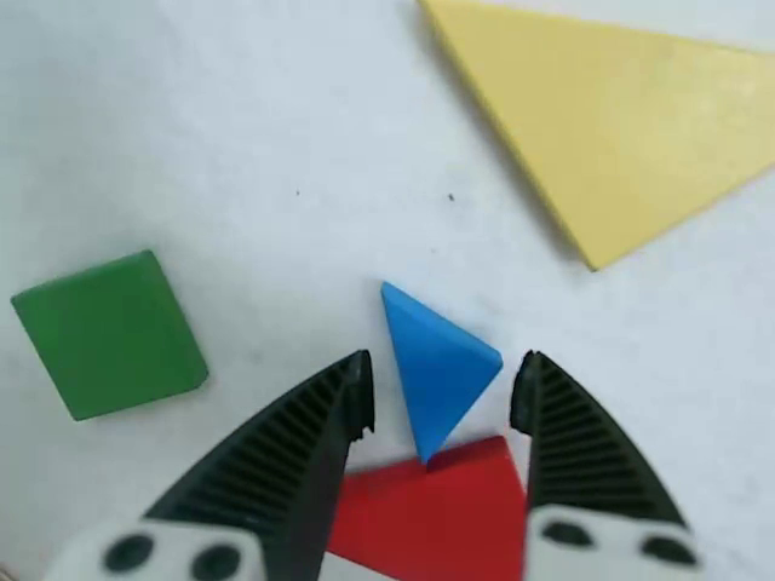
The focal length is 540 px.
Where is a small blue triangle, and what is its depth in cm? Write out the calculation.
Pixel: (437, 357)
Edge pixels: (399, 373), (498, 351)
Apparent size = √((498 − 399)² + (373 − 351)²) = 101 px
Actual size ≈ 2.4 cm
Depth = focal length × actual size ÷ apparent size = 540 × 2.4 ÷ 101 = 12.8 cm
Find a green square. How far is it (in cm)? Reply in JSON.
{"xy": [108, 332], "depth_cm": 13.1}
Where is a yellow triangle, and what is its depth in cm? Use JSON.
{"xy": [606, 122], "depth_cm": 11.2}
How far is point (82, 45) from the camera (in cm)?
11.9
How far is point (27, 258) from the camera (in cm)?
13.5
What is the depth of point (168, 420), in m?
0.15
